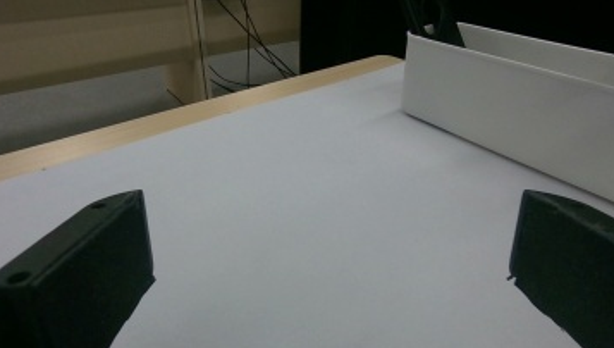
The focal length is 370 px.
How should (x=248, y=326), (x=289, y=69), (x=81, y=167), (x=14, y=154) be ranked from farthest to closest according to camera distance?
(x=289, y=69)
(x=14, y=154)
(x=81, y=167)
(x=248, y=326)

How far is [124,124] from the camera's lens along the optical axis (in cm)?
46.1

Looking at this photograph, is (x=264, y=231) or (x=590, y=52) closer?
(x=264, y=231)

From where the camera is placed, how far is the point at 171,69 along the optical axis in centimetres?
198.7

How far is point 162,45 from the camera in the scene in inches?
61.63

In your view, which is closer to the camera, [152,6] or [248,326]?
[248,326]

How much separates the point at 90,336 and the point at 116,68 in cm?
166.8

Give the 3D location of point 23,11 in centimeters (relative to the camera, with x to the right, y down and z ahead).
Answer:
(-94.8, -54.3, 122.3)

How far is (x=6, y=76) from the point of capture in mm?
1281

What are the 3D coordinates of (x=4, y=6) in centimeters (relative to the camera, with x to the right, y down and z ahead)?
(-98.4, -54.5, 119.1)

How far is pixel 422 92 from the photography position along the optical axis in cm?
42.1

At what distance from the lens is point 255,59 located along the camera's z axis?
2015 millimetres

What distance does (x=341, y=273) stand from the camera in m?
0.255

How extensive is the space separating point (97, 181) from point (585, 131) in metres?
0.424

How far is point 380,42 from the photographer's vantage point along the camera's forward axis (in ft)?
4.535

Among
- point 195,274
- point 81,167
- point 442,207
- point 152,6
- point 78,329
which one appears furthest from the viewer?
point 152,6

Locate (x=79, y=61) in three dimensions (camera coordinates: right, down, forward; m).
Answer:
(-0.864, -0.429, 1.398)

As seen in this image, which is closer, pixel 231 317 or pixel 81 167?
pixel 231 317

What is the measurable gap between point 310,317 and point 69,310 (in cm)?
18.2

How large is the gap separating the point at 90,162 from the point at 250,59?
5.829ft

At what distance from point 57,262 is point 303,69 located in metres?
1.652

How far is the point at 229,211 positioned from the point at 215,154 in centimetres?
9.2

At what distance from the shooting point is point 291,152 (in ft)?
1.256
